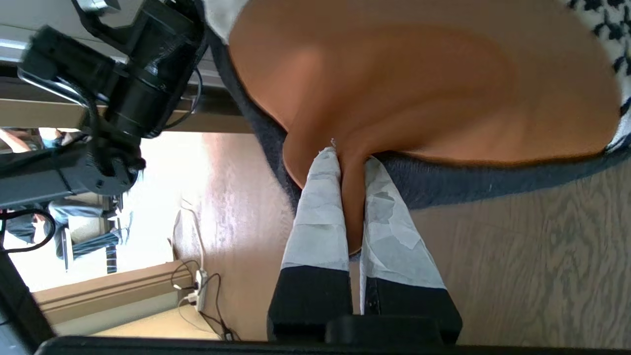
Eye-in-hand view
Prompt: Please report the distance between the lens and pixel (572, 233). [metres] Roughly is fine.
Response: approximately 0.44 metres

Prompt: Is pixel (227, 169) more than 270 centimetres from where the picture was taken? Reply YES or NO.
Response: NO

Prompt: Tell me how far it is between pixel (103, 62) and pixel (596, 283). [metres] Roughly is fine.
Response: approximately 0.65 metres

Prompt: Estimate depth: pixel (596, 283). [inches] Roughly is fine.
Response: approximately 17 inches

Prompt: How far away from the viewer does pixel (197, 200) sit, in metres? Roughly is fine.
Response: approximately 1.53 metres

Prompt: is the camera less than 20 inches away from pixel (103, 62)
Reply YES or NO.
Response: YES

